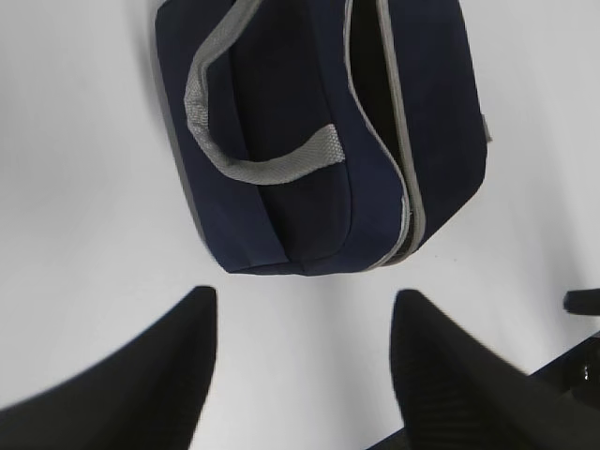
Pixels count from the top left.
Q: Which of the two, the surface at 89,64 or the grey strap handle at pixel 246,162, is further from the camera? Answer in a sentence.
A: Comparing how far the surface at 89,64 and the grey strap handle at pixel 246,162 are from the camera, the farther is the surface at 89,64.
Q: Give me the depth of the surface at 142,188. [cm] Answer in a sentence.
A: The surface at 142,188 has a depth from the camera of 41.7 cm.
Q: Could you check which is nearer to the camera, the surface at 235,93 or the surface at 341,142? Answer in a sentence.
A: Of the surface at 235,93 and the surface at 341,142, the camera is closer to the surface at 341,142.
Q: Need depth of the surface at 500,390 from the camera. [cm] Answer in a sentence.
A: The distance between the lens and the surface at 500,390 is 7.3 cm.
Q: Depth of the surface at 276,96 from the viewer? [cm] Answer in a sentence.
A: As far as I can tell, the surface at 276,96 is 26.6 cm from the camera.
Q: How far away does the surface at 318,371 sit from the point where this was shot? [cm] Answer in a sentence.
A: The camera is separated from the surface at 318,371 by 46.9 cm.
